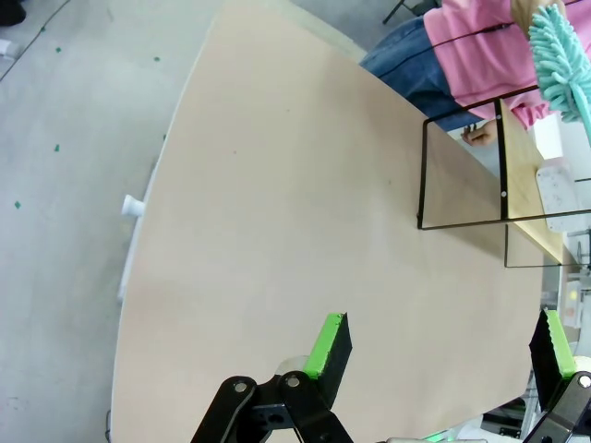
How far away does pixel 308,261 sit from the point where this was shot? Use m.
Answer:
0.439 metres
How much distance separates the camera from pixel 314,279? Use m.
Answer:
0.442 metres
how far between pixel 254,419 and pixel 321,289
Use m.
Answer:
0.358 metres
